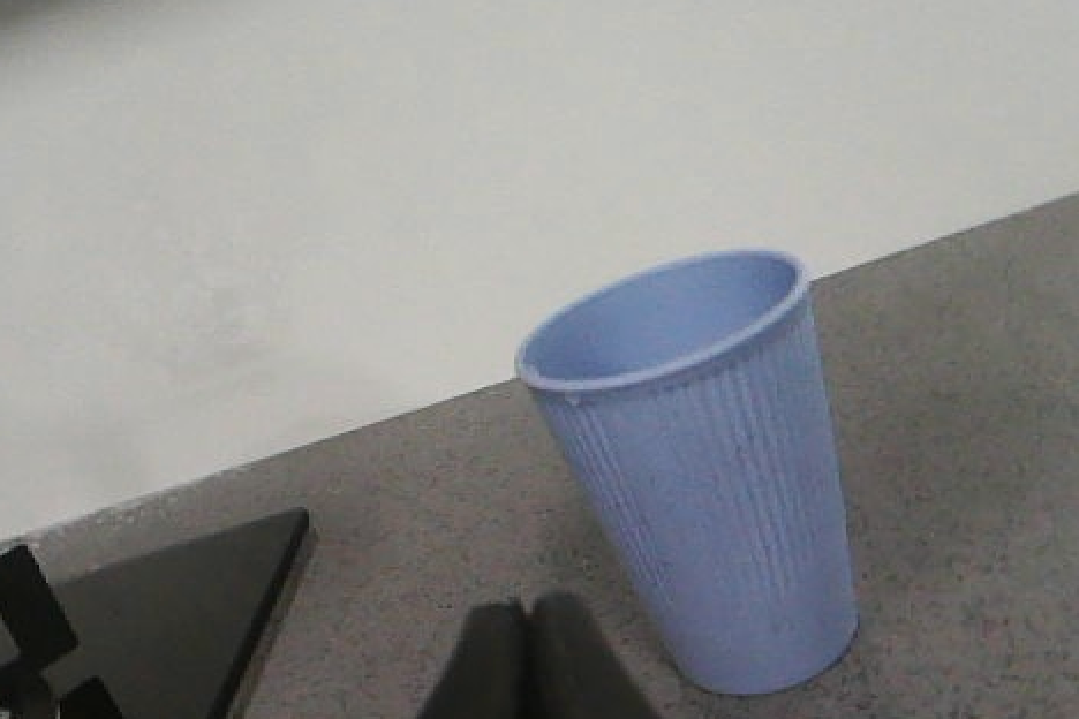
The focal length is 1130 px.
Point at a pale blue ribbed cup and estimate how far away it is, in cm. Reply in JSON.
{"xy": [702, 471], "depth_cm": 28.1}
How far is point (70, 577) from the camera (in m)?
0.573
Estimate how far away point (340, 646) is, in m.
0.424
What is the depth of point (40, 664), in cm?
45.1
